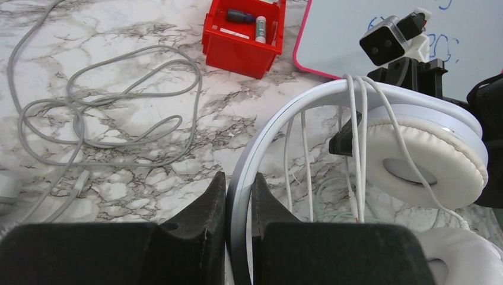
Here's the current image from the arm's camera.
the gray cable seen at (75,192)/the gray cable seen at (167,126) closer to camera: gray cable seen at (75,192)
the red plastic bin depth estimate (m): 0.398
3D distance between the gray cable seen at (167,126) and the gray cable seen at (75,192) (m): 0.141
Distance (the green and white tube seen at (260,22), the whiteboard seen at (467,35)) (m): 0.385
